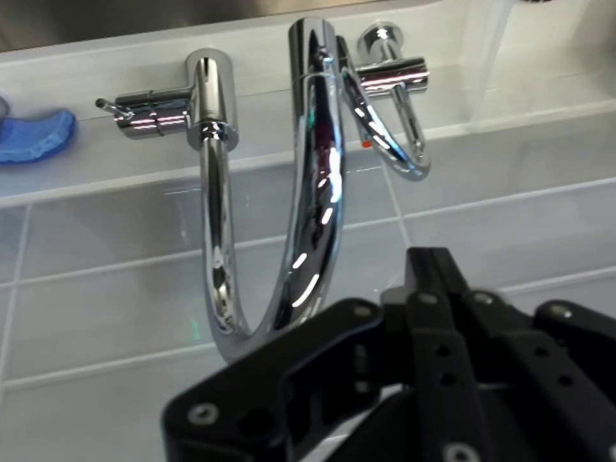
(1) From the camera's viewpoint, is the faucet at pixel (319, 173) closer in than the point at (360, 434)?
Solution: No.
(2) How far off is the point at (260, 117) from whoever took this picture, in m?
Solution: 0.585 m.
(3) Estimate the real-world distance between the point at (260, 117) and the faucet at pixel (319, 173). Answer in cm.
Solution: 36.0 cm.
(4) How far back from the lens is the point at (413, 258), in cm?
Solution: 15.6 cm.
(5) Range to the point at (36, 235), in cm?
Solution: 53.5 cm.
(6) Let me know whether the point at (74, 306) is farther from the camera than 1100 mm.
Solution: No.
